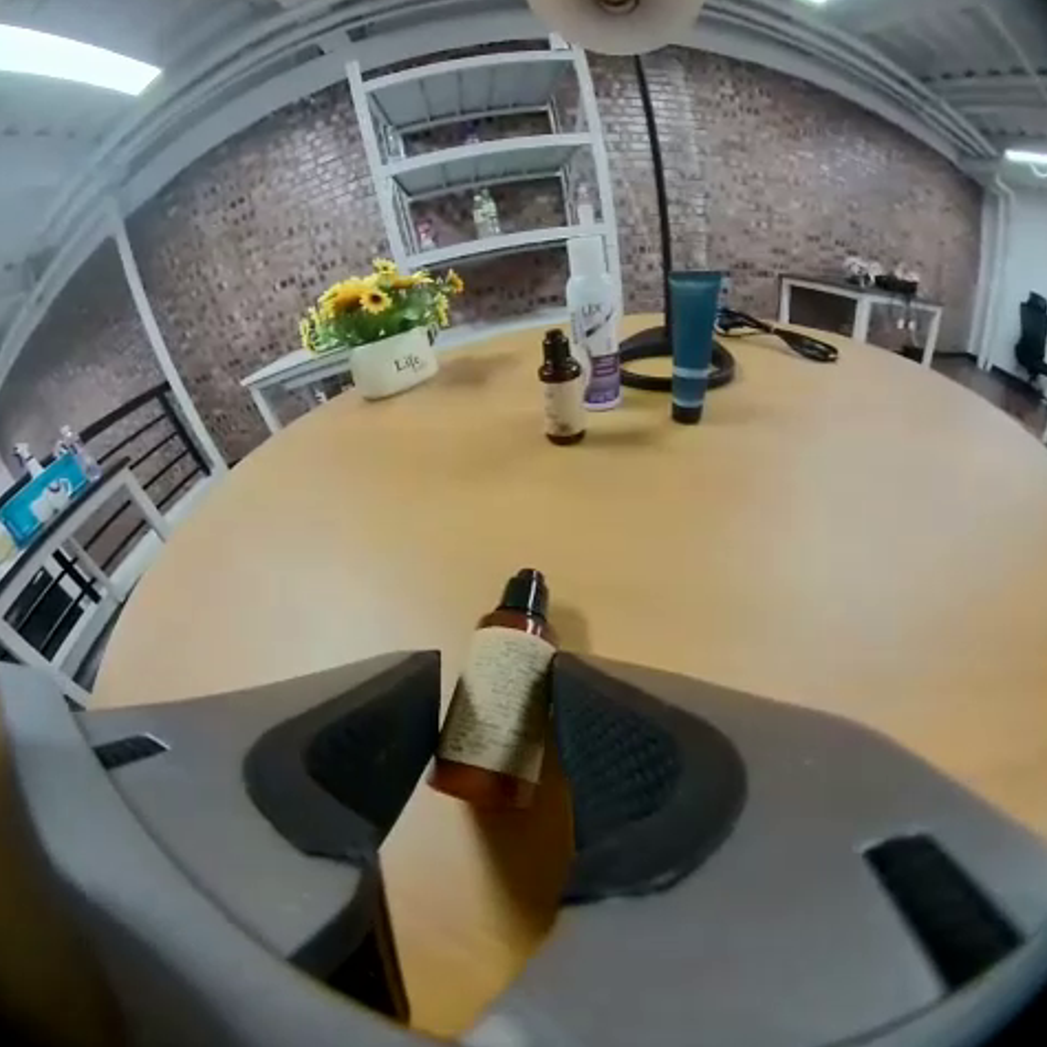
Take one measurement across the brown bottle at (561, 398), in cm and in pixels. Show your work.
True size ≈ 8.4 cm
Endpoints: (555, 329), (566, 443)
Size in pixels = √((566 − 555)² + (443 − 329)²) = 115 px
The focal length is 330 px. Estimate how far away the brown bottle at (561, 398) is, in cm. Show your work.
Distance from the camera = focal length × true size / size in pixels = 330 × 8.4 / 115 = 24.1 cm
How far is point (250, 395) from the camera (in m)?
2.248
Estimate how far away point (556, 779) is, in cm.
8.8
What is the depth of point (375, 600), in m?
0.165
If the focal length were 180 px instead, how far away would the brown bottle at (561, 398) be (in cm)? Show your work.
Distance from the camera = focal length × true size / size in pixels = 180 × 8.4 / 115 = 13.1 cm
